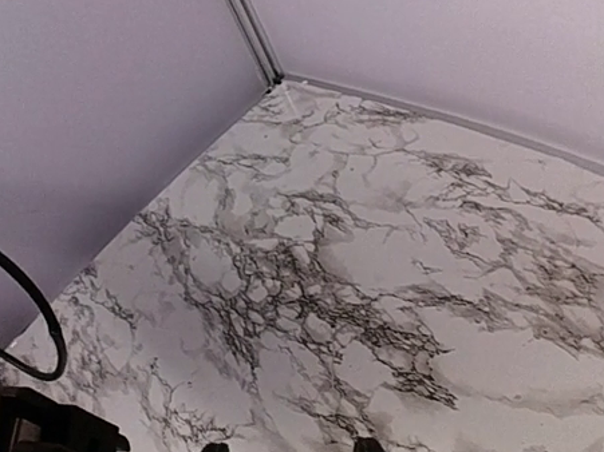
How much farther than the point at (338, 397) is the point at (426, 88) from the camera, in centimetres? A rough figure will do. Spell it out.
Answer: Twenty-two centimetres.
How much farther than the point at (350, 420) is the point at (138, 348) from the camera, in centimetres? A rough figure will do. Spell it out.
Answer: Thirteen centimetres.
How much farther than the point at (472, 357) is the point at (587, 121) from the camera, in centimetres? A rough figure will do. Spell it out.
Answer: Seven centimetres.
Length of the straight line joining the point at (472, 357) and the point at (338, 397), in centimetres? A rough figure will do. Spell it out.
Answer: Thirteen centimetres.
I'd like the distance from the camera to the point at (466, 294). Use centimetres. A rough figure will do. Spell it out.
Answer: Forty-four centimetres.
